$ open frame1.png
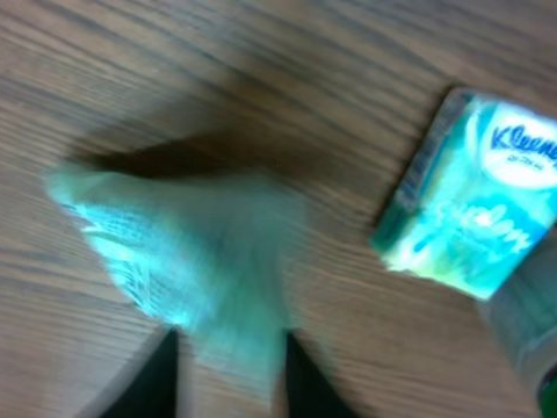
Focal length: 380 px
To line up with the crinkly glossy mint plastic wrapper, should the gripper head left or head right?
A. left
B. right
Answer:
B
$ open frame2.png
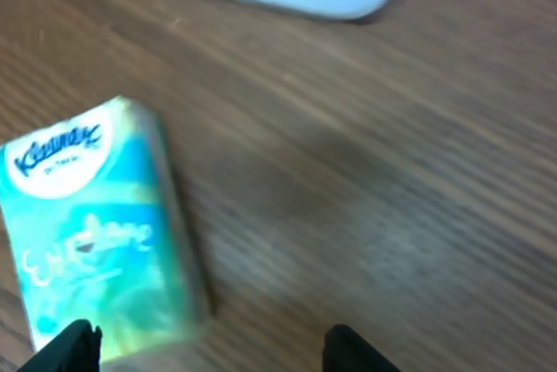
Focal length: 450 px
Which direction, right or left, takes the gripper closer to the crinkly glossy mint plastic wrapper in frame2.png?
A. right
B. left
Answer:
B
